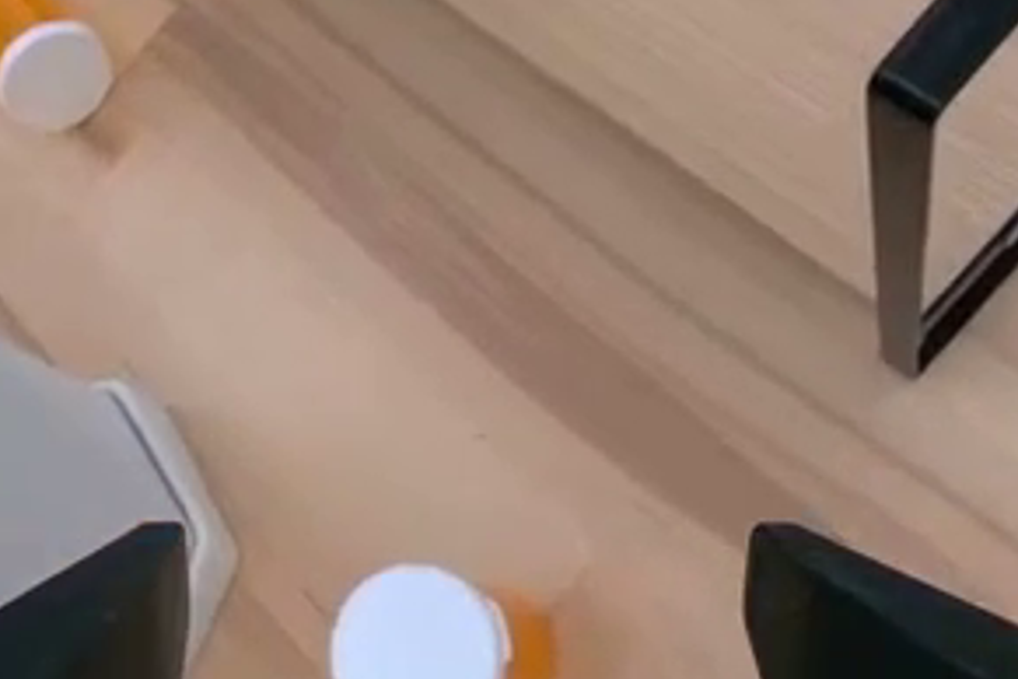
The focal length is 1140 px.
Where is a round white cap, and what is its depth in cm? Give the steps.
Location: (50, 78)
Endpoints: (14, 116), (94, 37)
Size in the image = √((94 - 14)² + (116 - 37)²) = 112 px
Actual size ≈ 4.4 cm
Distance from the camera = focal length · actual size / size in the image = 1140 · 4.4 / 112 = 44.8 cm
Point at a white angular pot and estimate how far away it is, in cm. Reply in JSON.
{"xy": [57, 453], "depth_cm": 31.3}
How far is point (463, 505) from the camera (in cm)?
35.9
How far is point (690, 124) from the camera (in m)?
0.309
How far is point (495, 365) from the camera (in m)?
0.364
